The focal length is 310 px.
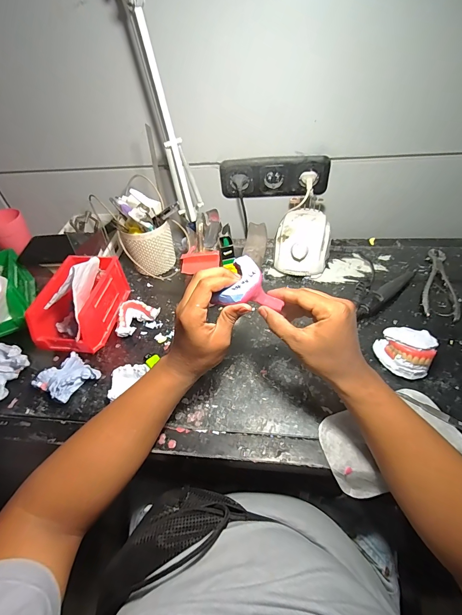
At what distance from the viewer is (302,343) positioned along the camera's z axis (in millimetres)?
354

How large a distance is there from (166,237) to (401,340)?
1.450 feet

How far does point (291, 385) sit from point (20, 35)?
0.803m

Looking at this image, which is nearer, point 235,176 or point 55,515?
point 55,515

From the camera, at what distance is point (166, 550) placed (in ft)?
1.172

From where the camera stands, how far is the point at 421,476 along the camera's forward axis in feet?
1.023

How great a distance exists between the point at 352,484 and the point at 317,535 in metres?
0.077

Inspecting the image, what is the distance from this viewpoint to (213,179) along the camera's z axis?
680 millimetres

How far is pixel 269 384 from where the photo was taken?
464 millimetres

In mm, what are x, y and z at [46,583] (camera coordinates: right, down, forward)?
(-170, 255, 286)

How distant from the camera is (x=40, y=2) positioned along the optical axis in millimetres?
556

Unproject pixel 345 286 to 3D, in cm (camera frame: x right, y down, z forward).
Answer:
(22.0, -4.1, 59.5)

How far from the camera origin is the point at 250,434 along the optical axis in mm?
421

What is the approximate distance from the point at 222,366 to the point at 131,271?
0.321 m

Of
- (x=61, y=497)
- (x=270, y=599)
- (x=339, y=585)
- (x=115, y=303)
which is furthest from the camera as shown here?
(x=115, y=303)

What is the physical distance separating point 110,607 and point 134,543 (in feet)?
0.196

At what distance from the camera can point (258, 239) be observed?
0.695m

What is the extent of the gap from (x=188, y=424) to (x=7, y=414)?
275mm

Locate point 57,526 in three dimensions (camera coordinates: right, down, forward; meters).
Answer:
(-0.186, 0.235, 0.332)

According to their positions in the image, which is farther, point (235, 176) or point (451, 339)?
point (235, 176)

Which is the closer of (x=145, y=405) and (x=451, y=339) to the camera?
(x=145, y=405)

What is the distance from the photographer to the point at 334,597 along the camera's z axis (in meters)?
0.295

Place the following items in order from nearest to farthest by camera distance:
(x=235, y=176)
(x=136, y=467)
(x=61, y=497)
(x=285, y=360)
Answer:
(x=61, y=497) → (x=136, y=467) → (x=285, y=360) → (x=235, y=176)
